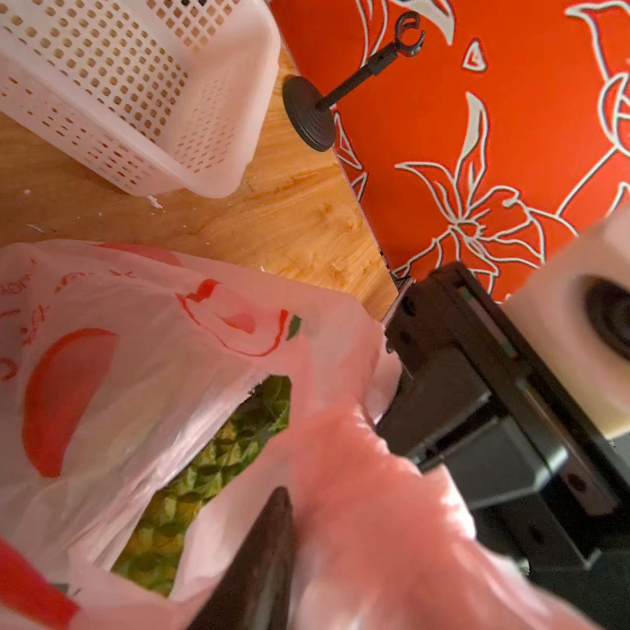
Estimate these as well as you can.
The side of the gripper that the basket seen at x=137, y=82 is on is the left.
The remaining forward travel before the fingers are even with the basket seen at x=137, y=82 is thirty-four centimetres.
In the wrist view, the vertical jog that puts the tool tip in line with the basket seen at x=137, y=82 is eleven centimetres up.
